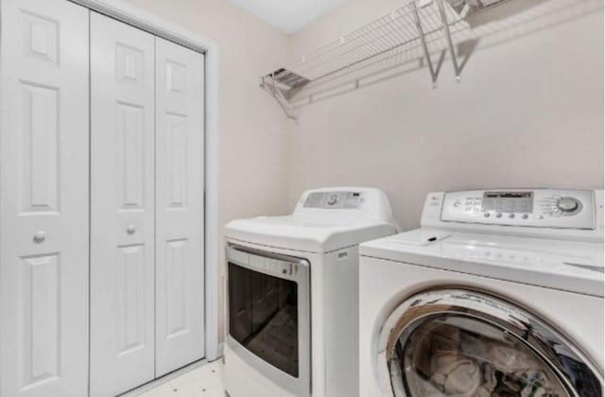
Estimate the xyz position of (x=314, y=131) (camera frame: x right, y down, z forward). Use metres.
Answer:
(0.08, -0.47, 2.02)

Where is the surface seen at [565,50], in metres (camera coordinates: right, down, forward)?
(1.03, -0.58, 1.11)

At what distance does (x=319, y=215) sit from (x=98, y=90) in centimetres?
125

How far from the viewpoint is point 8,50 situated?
114 cm

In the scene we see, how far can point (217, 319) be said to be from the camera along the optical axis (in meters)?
1.77

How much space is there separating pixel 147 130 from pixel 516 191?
1.73 m

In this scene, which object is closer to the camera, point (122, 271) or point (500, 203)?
point (500, 203)

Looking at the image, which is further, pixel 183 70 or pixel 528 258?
pixel 183 70

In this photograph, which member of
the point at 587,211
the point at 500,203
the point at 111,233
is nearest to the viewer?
the point at 587,211

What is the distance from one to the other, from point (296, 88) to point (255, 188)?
833mm

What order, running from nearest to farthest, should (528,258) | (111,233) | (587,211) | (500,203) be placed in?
(528,258) < (587,211) < (500,203) < (111,233)

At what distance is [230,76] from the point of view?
183 centimetres

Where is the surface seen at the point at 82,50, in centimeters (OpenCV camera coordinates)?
(-101, -68, 130)

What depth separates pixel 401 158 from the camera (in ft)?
5.18

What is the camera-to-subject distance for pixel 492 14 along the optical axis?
50.5 inches

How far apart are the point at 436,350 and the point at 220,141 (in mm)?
1532

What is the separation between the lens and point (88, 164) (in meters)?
1.33

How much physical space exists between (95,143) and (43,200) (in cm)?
33

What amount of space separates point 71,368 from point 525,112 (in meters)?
2.28

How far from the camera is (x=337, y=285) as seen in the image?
41.9 inches

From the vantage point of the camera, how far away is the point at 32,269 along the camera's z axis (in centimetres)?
119

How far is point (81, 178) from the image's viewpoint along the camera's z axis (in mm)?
1307

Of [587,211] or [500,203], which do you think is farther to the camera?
[500,203]
